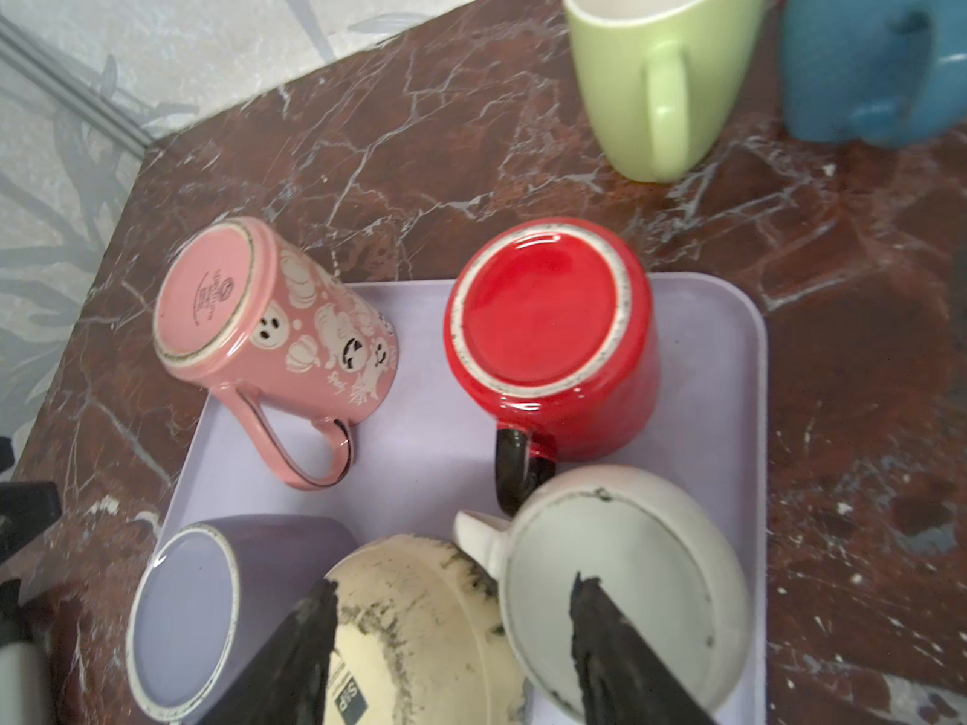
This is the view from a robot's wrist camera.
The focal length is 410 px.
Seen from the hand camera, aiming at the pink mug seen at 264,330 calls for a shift up.
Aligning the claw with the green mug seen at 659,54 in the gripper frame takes 0.09m right and 0.12m up.
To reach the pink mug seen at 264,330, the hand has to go left.
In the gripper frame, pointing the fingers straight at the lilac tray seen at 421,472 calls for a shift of 0.01m left and 0.08m down.
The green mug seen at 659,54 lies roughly 0.20m from the fingertips.
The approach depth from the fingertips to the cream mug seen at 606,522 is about 0.02m.
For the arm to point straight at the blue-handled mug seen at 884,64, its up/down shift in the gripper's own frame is 0.11m up.
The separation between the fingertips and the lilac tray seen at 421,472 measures 0.16m.
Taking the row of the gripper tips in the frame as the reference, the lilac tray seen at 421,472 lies above it.
